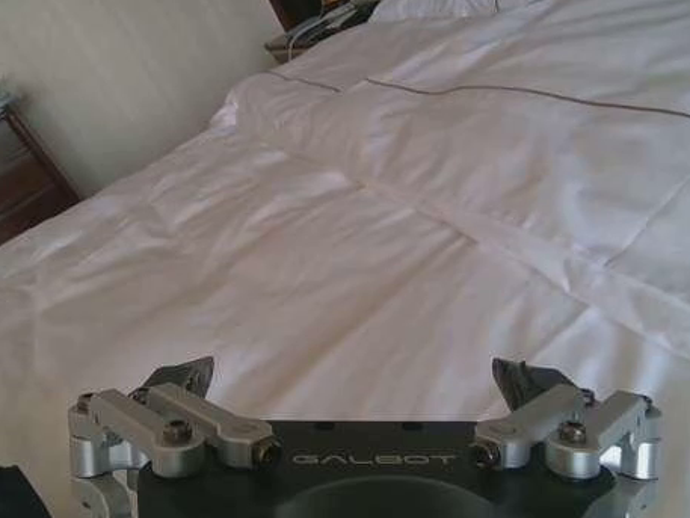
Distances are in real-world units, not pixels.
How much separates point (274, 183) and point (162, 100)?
2.72 m

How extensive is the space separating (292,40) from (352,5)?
263 millimetres

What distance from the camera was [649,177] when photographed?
1.672ft

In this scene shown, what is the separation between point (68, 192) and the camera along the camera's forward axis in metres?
2.89

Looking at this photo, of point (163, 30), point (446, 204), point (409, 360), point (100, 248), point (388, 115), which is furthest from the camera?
point (163, 30)

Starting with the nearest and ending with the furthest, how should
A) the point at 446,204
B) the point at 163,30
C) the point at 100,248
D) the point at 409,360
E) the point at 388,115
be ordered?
the point at 409,360 < the point at 446,204 < the point at 388,115 < the point at 100,248 < the point at 163,30

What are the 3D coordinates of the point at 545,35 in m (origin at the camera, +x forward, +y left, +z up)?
(0.799, -0.273, 0.305)

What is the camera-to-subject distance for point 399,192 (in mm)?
754

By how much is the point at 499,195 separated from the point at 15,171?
2773 mm

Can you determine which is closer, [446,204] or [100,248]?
[446,204]

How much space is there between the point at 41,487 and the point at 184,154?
41.56 inches

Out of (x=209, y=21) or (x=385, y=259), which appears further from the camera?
(x=209, y=21)

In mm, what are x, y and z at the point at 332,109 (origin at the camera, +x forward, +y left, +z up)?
(1016, 21, 260)

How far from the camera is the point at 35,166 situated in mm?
2774

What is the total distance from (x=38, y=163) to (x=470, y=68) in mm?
2547

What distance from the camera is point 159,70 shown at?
11.042 feet

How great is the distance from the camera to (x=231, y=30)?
3490 millimetres

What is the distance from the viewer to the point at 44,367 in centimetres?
83.1

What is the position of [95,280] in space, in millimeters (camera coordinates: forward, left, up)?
(1036, 443, -37)

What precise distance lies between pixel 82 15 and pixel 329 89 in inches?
101.64

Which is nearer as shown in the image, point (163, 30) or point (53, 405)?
point (53, 405)

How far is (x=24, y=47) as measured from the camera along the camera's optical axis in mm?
3016

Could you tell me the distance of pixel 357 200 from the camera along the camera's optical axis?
32.37 inches
